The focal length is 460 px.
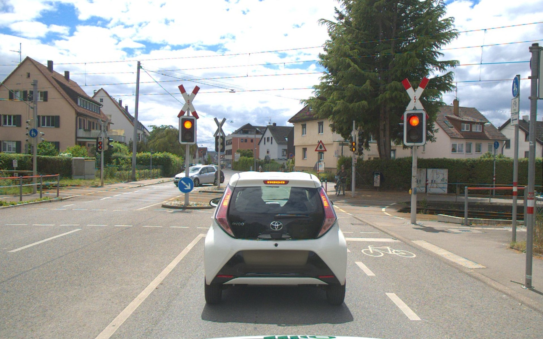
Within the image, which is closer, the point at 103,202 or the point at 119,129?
the point at 103,202

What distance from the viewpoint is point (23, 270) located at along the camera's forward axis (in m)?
6.64

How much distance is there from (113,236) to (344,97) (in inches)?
739

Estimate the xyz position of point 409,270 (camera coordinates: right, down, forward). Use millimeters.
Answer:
(2064, 1529, 7050)

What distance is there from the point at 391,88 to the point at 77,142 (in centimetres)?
4184

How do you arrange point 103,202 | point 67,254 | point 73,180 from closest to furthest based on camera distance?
point 67,254
point 103,202
point 73,180

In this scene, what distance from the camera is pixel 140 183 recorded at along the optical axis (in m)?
36.6

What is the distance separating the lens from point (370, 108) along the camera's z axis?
2655 centimetres

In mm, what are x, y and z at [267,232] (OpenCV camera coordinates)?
(-97, 682, 4960)

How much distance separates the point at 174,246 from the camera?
8918 millimetres

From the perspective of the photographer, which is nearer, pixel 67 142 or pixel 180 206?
pixel 180 206

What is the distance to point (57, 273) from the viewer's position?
651cm

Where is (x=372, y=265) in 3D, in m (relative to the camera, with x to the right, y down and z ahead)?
(1.57, 1.53, 7.43)

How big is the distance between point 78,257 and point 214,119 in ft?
73.7

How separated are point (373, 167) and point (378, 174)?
0.72 metres

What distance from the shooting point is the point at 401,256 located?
8.25 m

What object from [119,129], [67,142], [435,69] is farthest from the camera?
[119,129]

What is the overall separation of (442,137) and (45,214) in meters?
53.1

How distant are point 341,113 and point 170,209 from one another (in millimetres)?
12929

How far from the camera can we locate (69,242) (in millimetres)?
9181

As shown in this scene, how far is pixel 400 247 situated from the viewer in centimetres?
940

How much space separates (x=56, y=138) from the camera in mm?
53195
